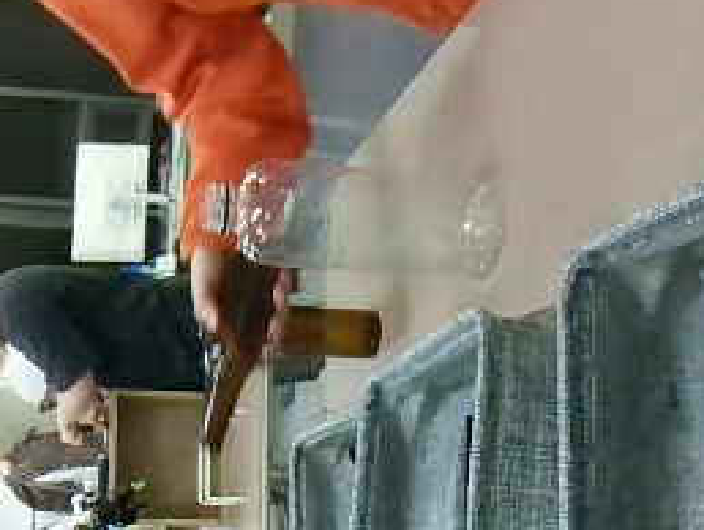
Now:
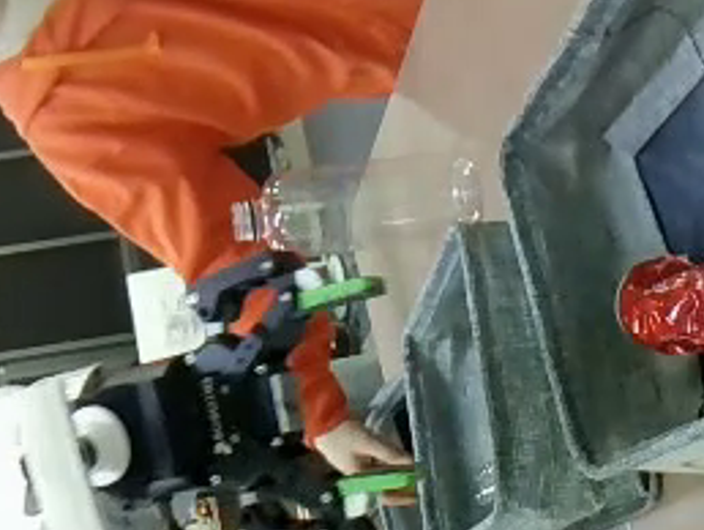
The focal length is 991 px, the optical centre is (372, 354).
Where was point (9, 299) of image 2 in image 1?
out of view
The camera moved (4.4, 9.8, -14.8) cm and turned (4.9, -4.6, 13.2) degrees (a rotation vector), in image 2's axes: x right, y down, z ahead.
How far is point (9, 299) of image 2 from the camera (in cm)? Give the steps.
Same point in image 1: out of view, so can't triangulate
Depth ≈ 630.2 cm
